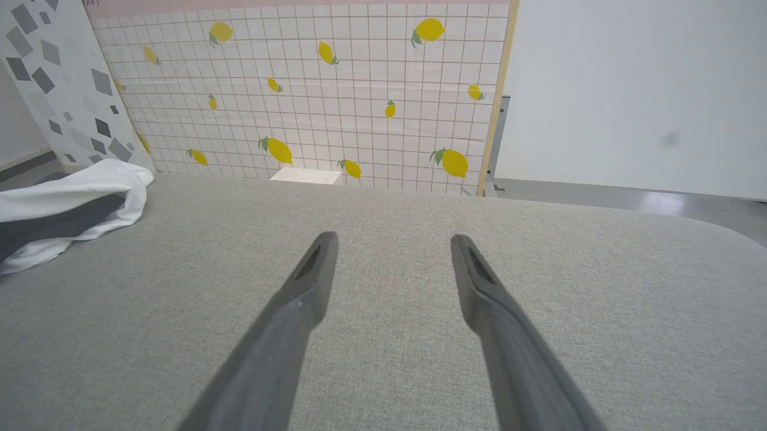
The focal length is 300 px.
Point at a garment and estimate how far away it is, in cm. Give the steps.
Pixel: (99, 183)
Opposite edges: (62, 178), (81, 240)
Size in pixels = √((81 - 62)² + (240 - 178)²) = 65 px
True size ≈ 7.4 cm
Distance from the camera = focal length × true size / size in pixels = 300 × 7.4 / 65 = 34.2 cm
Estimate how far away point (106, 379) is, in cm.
20.6
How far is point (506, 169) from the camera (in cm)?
107.9
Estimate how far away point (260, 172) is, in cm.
107.4
